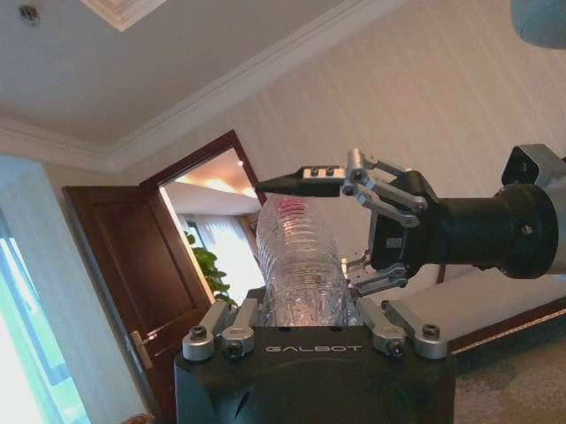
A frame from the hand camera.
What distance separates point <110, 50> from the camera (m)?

1.95

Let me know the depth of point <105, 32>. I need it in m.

1.82

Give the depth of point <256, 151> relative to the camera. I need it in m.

2.67

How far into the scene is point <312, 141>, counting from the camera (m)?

2.56

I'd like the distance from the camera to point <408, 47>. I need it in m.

2.38

